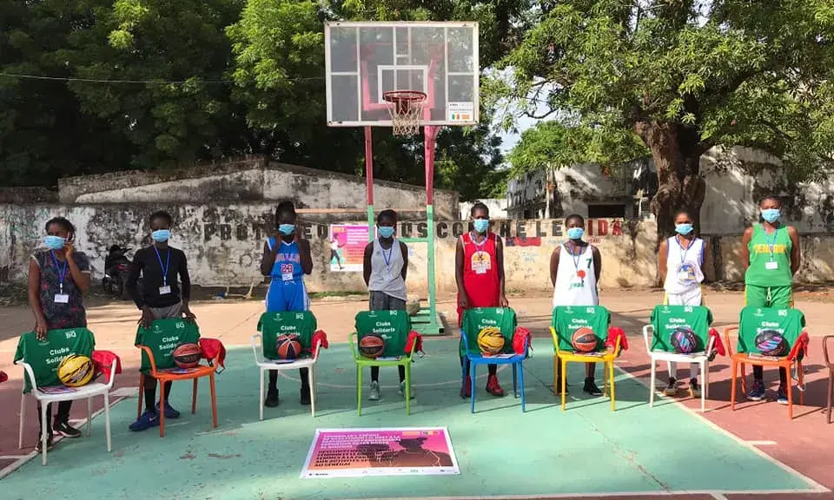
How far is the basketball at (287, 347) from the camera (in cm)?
541.8
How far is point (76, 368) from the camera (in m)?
4.652
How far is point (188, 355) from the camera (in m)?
5.051
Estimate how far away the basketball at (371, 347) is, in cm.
543.4
